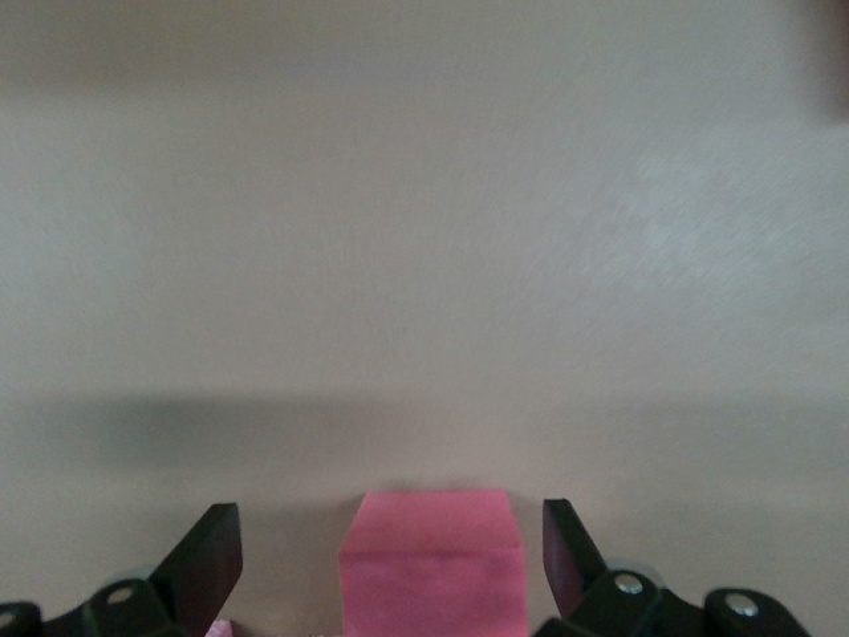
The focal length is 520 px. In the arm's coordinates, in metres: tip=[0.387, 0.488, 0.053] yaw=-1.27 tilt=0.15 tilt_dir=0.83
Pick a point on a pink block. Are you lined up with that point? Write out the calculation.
Pink block: at (431, 563)
Spot straight below the gripper: (411, 461)
Offset right in the picture ≈ 0.012 m
Offset up in the picture ≈ -0.017 m
Picture right, in the arm's axes = (cos(yaw), sin(yaw)) = (cos(-1.27), sin(-1.27)) = (0.296, -0.955)
Picture up, in the arm's axes = (-sin(yaw), cos(yaw)) = (0.955, 0.296)
Move = offset right × picture right + offset up × picture up = 0.012 × (0.296, -0.955) + (-0.017) × (0.955, 0.296) = (-0.013, -0.016) m
New position = tip + move = (0.387, 0.488) + (-0.013, -0.016) = (0.374, 0.472) m
Distance to move = √((-0.013)² + (-0.016)²) = 0.021 m
Lined up (within 0.02 m)? 0.021 ≥ 0.02, so no
